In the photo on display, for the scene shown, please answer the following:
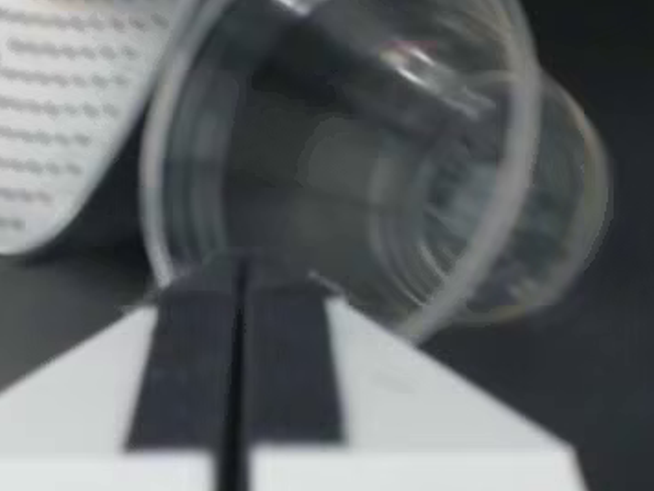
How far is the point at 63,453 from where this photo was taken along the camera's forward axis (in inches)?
2.82

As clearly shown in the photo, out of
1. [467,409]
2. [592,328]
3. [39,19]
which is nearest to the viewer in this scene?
[467,409]

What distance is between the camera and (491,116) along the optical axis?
0.916 feet

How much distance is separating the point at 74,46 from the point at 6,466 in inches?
11.28

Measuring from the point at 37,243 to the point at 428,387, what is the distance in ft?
0.90

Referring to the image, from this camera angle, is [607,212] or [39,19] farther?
[39,19]

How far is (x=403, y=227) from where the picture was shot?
0.29 meters

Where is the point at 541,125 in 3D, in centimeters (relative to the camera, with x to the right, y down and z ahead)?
(4.8, -2.7, 27.1)

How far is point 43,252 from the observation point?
0.34 m

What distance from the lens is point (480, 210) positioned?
27.7 centimetres

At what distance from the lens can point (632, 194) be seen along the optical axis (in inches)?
10.10

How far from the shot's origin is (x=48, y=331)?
14.47 inches

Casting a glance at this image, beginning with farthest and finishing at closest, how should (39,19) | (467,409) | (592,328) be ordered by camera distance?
(39,19) > (592,328) > (467,409)

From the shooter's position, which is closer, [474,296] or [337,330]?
[337,330]

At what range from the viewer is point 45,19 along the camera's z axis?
353mm

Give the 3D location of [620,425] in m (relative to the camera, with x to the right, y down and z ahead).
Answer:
(0.061, 0.038, 0.248)

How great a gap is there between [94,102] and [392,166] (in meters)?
0.10

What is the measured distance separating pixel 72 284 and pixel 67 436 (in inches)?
11.72

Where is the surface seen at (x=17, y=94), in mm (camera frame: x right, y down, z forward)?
(-95, -47, 356)

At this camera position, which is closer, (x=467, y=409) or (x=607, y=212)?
(x=467, y=409)

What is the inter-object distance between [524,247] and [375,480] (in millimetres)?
205

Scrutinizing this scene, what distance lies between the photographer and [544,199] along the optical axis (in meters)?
0.27

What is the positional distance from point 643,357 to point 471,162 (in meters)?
0.06
